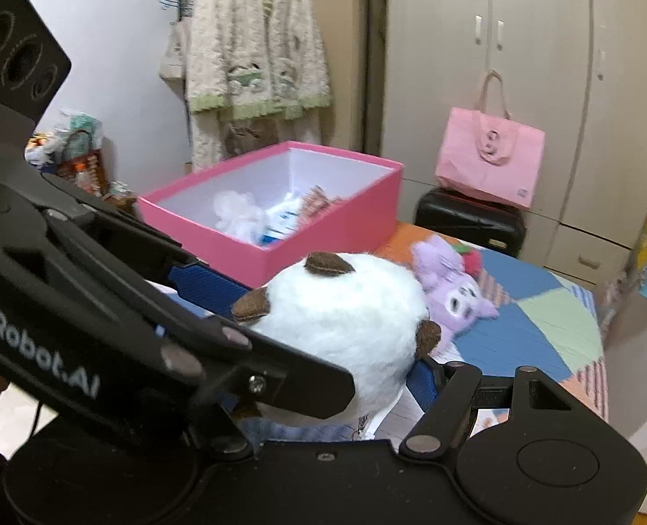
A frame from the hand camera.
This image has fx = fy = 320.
Comparing how far pixel column 420, row 255 and pixel column 149, row 108 are from the camera, the farther is pixel column 149, row 108.
The 3D distance between pixel column 157, row 138 and pixel column 149, row 108 comes to 16.1 centimeters.
The distance from the camera to pixel column 366, row 230 is 39.4 centimeters.
Pixel column 323, row 199 appears at a camera distance of 42.8 centimeters.
The range offset of pixel column 224, row 91 beyond pixel column 304, row 155 is 37.3 centimeters.
The depth of pixel column 157, row 138 is 138.9 centimeters.
